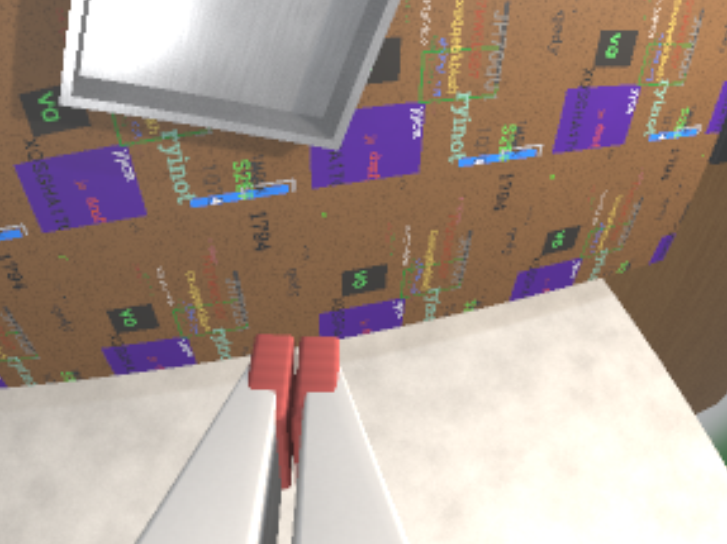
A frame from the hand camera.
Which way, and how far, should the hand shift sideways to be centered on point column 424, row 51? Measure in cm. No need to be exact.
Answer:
6 right
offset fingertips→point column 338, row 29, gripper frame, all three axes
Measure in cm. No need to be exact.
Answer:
0 right / 0 up / 29 forward
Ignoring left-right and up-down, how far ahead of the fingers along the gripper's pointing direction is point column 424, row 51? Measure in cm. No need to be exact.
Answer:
31
